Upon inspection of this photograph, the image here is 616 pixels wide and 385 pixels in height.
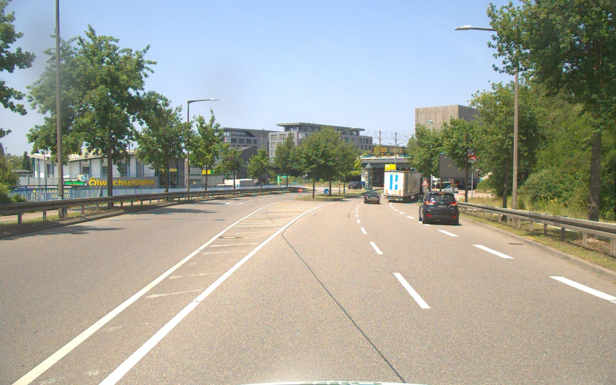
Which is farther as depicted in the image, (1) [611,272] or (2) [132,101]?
(2) [132,101]

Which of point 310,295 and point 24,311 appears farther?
point 310,295

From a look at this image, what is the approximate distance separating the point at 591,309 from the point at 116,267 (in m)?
8.10

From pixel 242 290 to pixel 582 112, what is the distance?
11.9 metres

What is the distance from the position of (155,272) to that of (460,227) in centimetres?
1699

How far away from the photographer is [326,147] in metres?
61.4

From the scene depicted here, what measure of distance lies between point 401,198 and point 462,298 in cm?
5946

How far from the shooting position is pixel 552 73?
14131mm

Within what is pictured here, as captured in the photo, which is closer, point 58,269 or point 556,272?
point 58,269

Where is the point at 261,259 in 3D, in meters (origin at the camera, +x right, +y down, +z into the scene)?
(-1.13, 1.48, 11.48)

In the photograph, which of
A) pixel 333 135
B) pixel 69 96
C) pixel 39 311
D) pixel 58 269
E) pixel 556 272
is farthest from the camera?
pixel 333 135

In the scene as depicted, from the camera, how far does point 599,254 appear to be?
38.3 feet

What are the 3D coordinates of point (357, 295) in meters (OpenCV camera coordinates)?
(0.67, 1.51, 7.76)

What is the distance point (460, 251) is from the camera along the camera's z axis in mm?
13696

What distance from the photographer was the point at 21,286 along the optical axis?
7.98 m

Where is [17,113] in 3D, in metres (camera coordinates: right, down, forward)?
(-9.58, -2.35, 16.81)

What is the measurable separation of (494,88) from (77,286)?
2278 cm

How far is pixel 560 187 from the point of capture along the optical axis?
35254 millimetres

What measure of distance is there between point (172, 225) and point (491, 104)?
16.1m

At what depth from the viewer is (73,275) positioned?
353 inches

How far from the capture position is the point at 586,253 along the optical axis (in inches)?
468

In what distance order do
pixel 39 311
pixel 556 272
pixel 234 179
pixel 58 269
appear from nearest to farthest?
pixel 39 311, pixel 58 269, pixel 556 272, pixel 234 179

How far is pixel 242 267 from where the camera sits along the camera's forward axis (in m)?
10.4
